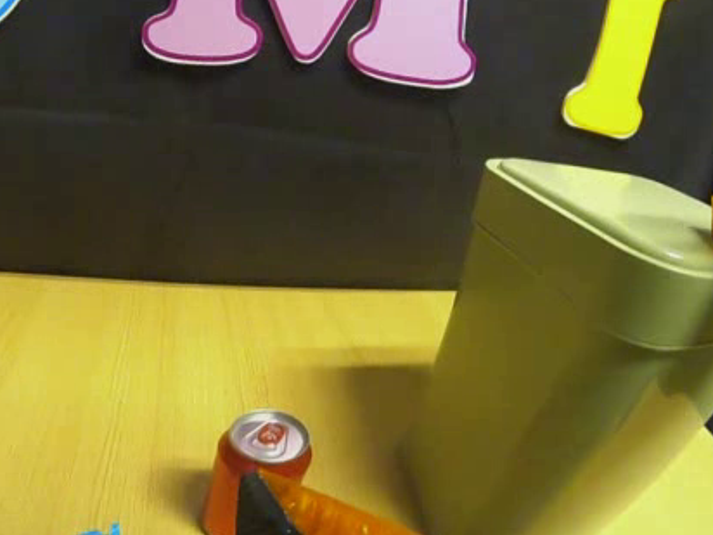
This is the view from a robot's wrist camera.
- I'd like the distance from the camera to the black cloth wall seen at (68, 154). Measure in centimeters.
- 51.6 centimeters.
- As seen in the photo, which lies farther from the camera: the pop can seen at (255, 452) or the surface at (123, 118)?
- The surface at (123, 118).
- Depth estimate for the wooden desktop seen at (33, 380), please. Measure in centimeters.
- 45.4 centimeters.
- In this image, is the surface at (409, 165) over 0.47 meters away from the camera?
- Yep.
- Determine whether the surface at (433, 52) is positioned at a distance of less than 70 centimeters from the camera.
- Yep.
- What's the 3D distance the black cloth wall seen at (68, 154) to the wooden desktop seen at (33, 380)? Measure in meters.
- 0.275 meters.
